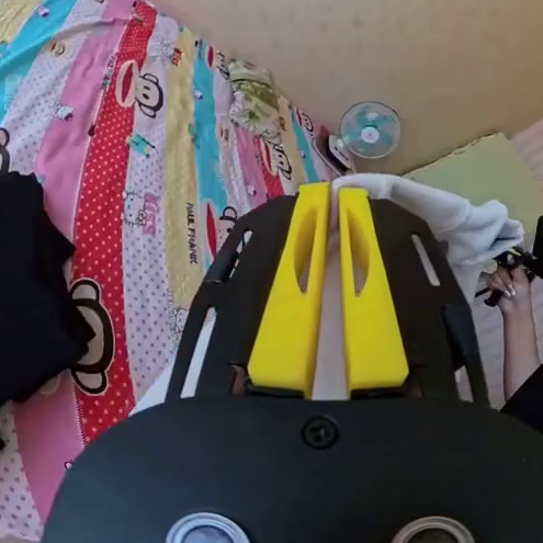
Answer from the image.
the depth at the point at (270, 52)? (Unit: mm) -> Close to 1266 mm.
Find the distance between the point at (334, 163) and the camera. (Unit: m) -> Around 1.648 m.
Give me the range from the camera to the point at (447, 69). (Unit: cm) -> Somewhere near 141.9 cm.
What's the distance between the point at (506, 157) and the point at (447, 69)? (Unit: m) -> It comes to 1.078 m.
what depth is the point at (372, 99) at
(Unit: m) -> The camera is 1.610 m from the point at (372, 99).
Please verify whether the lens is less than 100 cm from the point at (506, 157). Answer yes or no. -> No.
